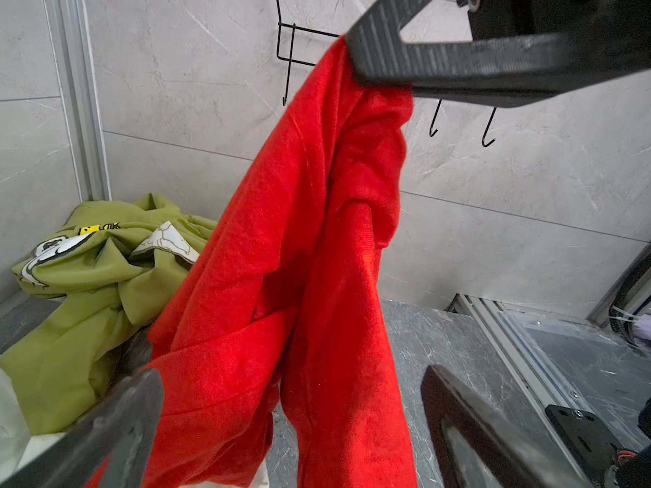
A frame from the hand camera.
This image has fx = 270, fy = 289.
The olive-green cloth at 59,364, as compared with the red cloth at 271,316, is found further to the left in the image.
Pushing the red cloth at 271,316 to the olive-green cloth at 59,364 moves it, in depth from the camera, farther
